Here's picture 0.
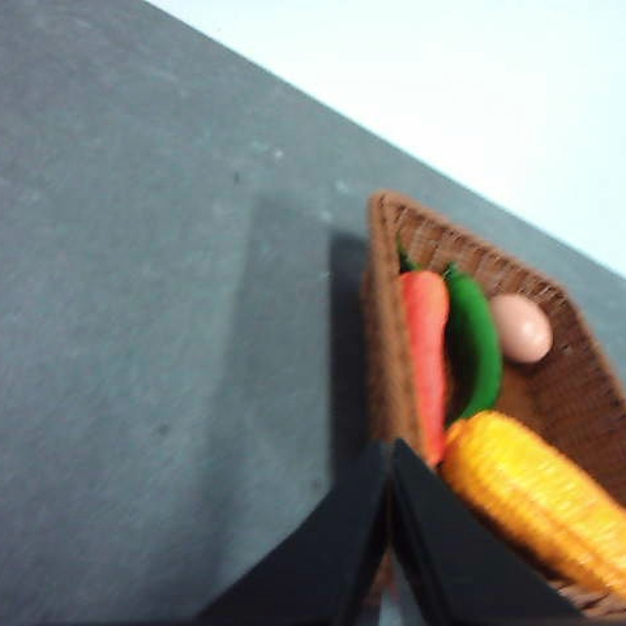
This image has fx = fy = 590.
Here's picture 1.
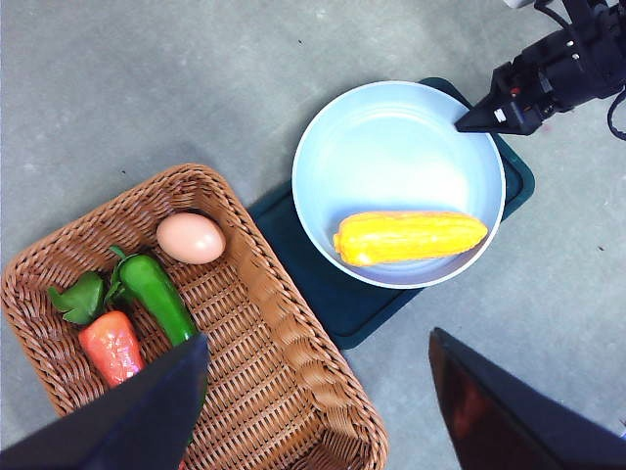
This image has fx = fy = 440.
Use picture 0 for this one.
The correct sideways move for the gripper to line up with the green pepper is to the right.
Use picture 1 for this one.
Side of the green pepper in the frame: left.
